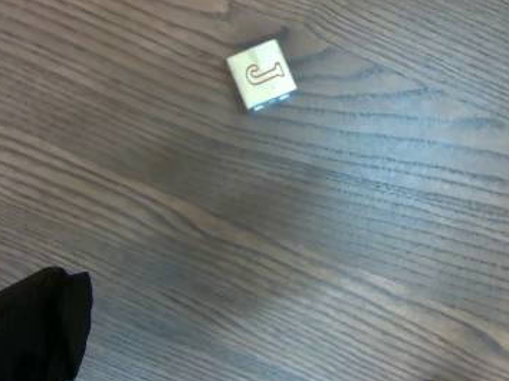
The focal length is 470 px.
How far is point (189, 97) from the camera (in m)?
0.283
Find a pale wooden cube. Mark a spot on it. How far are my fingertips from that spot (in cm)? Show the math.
Where the fingertips would meet: at (300, 297), depth ≈ 9.5 cm
Pale wooden cube: at (260, 71), depth ≈ 25.6 cm
Ahead = object depth - fingertip depth = 25.6 - 9.5 = 16.1 cm
Right of the fingertips ≈ -2.3 cm
Down from the fingertips ≈ -6.7 cm
Straight-line distance = sqrt(ahead^2 + right^2 + down^2) = sqrt(16.1^2 + (-2.3)^2 + (-6.7)^2) = 17.6 cm
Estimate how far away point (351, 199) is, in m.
0.286
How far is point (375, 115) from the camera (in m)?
0.289
